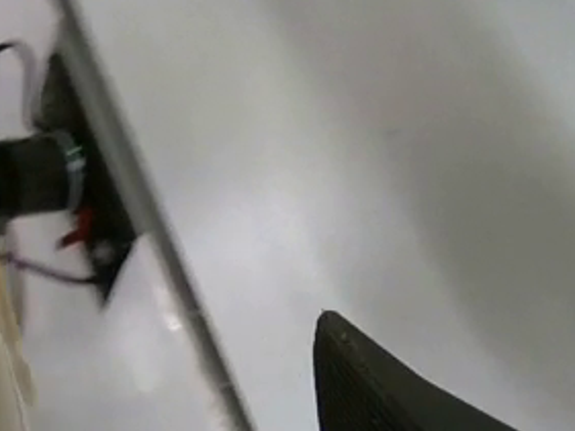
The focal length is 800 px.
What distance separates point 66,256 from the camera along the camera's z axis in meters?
0.672

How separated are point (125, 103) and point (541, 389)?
0.357 metres

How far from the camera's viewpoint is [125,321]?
592 mm

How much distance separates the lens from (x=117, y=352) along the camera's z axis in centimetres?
61.4

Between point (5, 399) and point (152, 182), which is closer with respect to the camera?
point (5, 399)

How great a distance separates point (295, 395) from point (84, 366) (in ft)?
1.017

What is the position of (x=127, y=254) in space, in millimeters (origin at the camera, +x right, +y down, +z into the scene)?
(-116, 28, 571)

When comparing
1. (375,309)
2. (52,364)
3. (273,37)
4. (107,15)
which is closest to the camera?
(375,309)

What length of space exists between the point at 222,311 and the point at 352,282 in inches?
5.08

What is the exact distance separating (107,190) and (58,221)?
0.382ft

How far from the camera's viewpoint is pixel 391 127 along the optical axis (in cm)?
34.4

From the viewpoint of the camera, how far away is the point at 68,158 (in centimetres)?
60.3

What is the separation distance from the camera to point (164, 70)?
0.502 m

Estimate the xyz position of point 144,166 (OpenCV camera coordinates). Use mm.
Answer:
(-99, -34, 544)

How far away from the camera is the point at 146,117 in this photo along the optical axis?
533 mm

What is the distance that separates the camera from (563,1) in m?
0.272

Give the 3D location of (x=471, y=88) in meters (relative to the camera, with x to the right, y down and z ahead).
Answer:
(0.067, -0.047, 0.307)

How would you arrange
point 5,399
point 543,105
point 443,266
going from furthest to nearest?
point 443,266 → point 543,105 → point 5,399

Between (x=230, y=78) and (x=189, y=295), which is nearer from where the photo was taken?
(x=230, y=78)

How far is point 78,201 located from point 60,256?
0.088 meters

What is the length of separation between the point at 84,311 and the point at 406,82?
1.364 feet

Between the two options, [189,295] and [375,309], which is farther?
[189,295]

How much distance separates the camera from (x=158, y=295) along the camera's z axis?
21.17 inches
